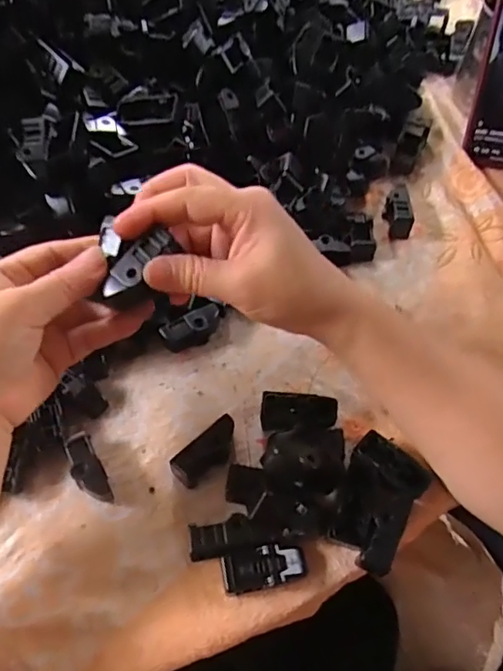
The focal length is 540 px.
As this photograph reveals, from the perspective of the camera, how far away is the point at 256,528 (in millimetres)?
299

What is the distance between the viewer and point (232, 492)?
0.320 meters

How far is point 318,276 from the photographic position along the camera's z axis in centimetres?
28.8

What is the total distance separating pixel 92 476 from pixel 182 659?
0.118 metres

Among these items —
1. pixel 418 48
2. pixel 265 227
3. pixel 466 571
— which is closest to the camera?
pixel 265 227

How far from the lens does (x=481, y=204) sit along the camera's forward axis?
469 millimetres

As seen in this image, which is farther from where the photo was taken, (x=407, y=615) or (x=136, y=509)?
(x=407, y=615)

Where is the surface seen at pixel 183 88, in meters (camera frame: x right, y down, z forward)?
(-0.056, -0.203, 0.482)

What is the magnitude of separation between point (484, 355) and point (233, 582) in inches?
9.68

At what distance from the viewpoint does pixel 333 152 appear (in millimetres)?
471

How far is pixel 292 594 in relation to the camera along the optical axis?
11.71 inches

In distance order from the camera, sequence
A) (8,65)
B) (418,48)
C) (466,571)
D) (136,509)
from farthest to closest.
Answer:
(418,48), (466,571), (8,65), (136,509)

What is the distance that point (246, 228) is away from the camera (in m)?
0.286

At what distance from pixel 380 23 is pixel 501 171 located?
0.203 m

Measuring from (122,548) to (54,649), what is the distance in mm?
62

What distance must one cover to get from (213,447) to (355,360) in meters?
0.104

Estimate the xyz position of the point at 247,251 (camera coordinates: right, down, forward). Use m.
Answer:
(-0.002, -0.043, 0.289)

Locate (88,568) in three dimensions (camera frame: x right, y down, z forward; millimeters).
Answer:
(-95, 136, 300)

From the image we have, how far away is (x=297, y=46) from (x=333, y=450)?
1.196ft

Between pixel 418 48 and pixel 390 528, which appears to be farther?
pixel 418 48

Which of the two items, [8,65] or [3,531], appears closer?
[3,531]

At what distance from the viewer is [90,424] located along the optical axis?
356 millimetres

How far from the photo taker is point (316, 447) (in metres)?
0.316
